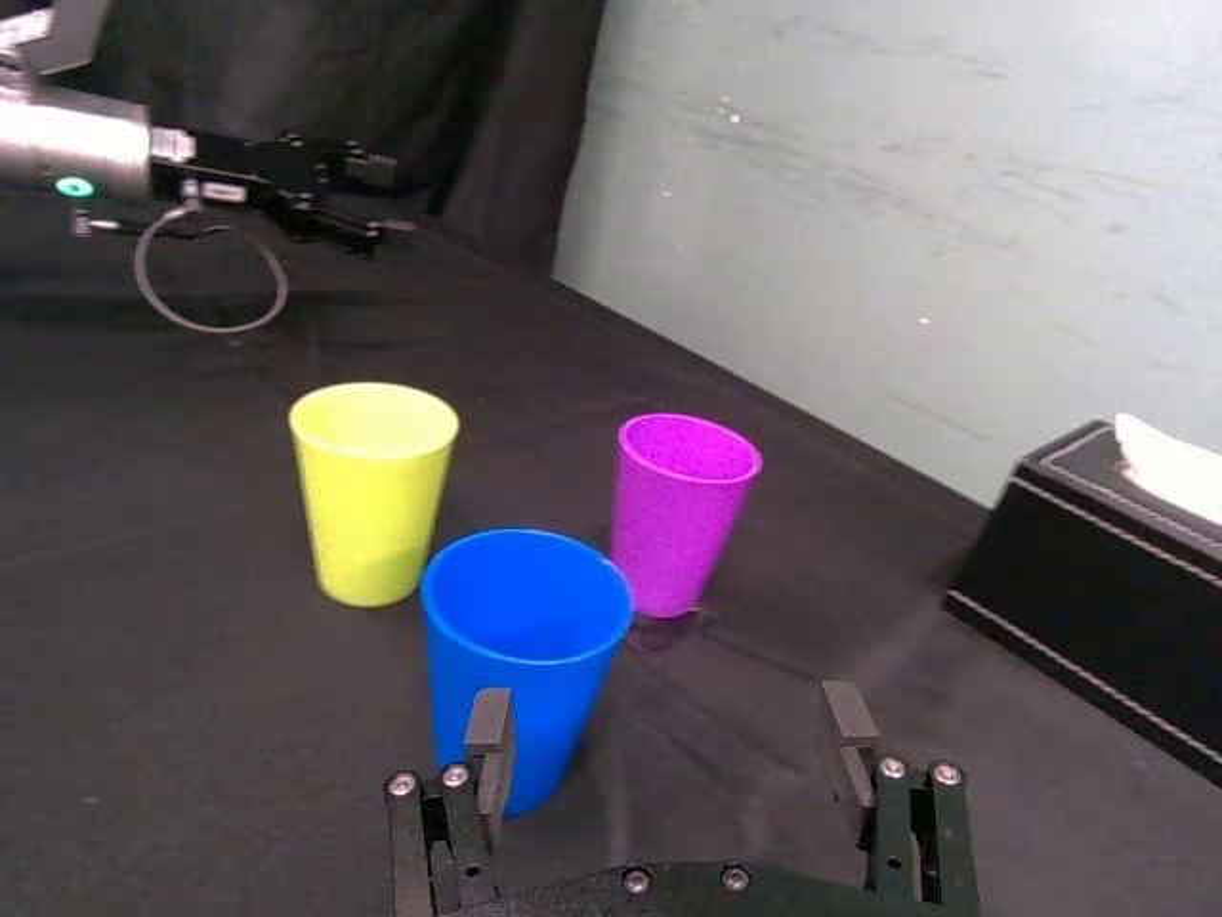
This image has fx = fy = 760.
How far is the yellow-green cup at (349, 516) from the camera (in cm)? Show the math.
Real span ≈ 9.5 cm
Opposite edges: (330, 595), (383, 382)
Span in pixels = √((383 − 330)² + (595 − 382)²) = 219 px
Distance = focal length × real span / span in pixels = 760 × 9.5 / 219 = 33.0 cm
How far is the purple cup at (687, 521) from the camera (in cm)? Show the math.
Real span ≈ 5.4 cm
Opposite edges: (617, 488), (726, 540)
Span in pixels = √((726 − 617)² + (540 − 488)²) = 121 px
Distance = focal length × real span / span in pixels = 760 × 5.4 / 121 = 33.9 cm
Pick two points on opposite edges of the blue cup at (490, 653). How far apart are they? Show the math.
Real span ≈ 5.7 cm
Opposite edges: (428, 626), (594, 700)
Span in pixels = √((594 − 428)² + (700 − 626)²) = 182 px
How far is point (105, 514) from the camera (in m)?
0.34
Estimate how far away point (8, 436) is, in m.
0.38
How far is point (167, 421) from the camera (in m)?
0.42
